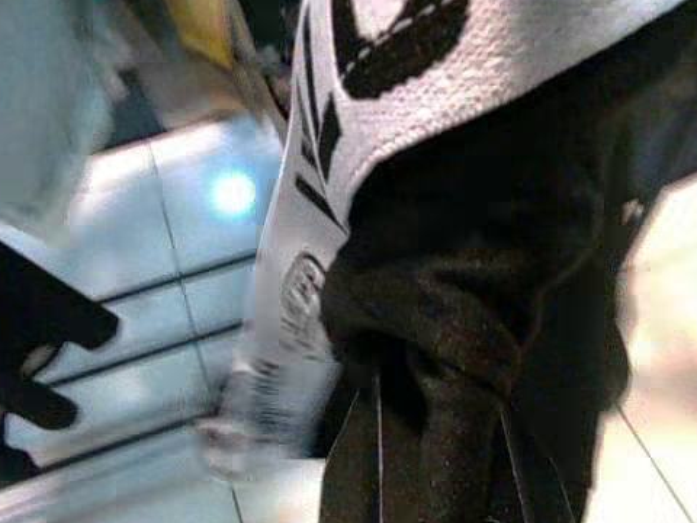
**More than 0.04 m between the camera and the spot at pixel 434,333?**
yes

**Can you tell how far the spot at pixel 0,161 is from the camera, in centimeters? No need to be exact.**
approx. 40 cm

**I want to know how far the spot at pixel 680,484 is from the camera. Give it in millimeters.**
approx. 766 mm

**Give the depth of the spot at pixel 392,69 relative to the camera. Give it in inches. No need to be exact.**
approx. 3 in

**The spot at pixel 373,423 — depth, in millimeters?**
approx. 74 mm

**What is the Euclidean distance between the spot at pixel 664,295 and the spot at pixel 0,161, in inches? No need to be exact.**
approx. 36 in

